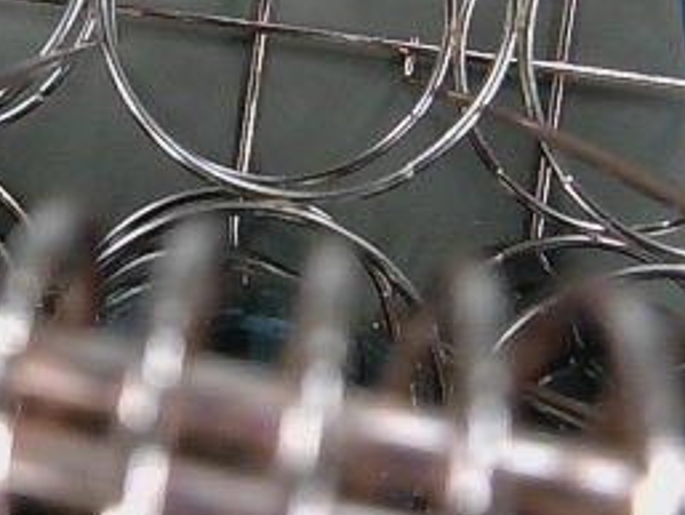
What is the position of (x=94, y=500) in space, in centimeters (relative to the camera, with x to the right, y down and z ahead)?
(-2.7, 2.7, 13.6)

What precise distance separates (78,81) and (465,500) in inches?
9.60

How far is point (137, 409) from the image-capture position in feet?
0.440

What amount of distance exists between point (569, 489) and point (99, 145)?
24.1 cm

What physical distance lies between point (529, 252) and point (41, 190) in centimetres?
14.2

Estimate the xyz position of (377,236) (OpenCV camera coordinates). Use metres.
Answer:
(0.010, -0.006, 0.366)

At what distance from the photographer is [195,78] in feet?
1.166

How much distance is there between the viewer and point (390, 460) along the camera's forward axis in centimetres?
13.5

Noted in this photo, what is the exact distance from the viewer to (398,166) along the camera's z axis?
1.193 ft

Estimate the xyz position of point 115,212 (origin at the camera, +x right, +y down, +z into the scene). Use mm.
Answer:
(-66, -13, 355)

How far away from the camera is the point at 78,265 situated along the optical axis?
26.1 centimetres

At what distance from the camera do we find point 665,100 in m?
0.375

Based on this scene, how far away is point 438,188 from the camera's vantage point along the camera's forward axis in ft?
1.206

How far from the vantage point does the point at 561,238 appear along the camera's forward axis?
36.4 centimetres

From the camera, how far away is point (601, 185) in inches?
14.72

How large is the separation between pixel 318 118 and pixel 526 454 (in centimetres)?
23.5
